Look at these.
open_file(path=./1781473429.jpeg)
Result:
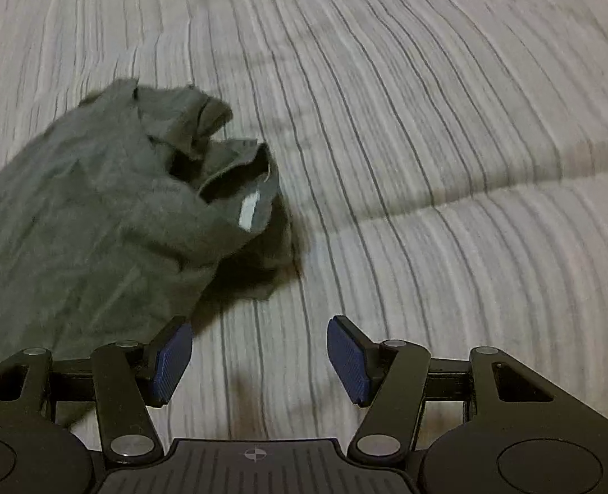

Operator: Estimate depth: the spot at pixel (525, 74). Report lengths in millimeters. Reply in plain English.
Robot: Approximately 272 millimeters.
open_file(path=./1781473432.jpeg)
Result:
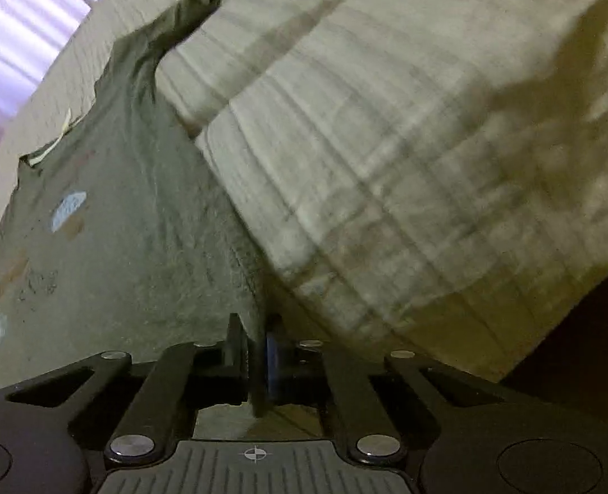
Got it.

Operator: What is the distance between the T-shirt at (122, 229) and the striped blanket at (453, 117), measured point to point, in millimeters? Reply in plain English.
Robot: I'd say 198 millimeters.
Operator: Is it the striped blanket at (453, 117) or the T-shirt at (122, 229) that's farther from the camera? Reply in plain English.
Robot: It would be the T-shirt.
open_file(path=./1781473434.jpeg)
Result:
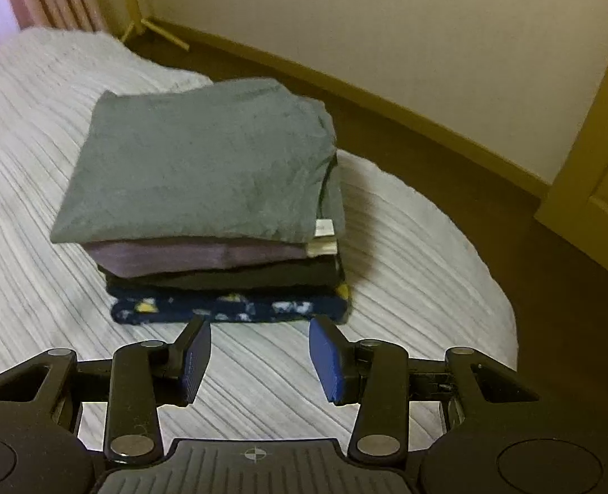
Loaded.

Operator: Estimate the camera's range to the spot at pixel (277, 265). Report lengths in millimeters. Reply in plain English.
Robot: Somewhere near 448 millimeters.
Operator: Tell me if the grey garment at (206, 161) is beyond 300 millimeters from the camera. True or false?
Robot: True.
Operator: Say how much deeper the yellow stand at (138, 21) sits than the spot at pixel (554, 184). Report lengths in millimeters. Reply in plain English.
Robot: Around 666 millimeters deeper.
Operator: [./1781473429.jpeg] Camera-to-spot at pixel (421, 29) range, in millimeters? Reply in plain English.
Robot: Approximately 310 millimeters.
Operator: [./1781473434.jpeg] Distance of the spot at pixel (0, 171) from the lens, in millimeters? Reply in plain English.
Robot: Estimated at 673 millimeters.
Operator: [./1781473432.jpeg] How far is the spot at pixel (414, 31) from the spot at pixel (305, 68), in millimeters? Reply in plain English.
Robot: approx 58 millimeters
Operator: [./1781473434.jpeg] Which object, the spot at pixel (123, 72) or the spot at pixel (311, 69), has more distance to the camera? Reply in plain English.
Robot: My answer is the spot at pixel (311, 69).
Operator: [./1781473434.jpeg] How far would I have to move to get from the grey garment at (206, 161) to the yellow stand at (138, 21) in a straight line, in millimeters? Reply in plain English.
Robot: It's about 1879 millimeters.
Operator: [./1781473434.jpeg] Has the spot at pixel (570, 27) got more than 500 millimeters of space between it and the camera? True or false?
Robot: True.
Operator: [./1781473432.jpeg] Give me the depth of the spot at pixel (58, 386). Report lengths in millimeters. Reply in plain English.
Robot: The camera is 72 millimeters from the spot at pixel (58, 386).
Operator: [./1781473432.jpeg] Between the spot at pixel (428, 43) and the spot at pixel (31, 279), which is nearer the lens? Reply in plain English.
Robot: It's the spot at pixel (428, 43).
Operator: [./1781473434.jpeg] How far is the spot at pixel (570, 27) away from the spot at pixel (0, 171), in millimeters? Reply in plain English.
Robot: 1438 millimeters
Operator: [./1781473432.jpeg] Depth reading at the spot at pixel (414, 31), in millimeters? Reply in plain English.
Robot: Close to 165 millimeters.
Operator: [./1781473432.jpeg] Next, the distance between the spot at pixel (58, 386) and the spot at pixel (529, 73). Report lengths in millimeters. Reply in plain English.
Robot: 183 millimeters
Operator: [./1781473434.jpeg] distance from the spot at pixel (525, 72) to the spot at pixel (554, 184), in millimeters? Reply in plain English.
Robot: Close to 355 millimeters.
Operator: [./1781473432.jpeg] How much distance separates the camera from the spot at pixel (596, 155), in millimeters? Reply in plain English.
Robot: Approximately 157 millimeters.
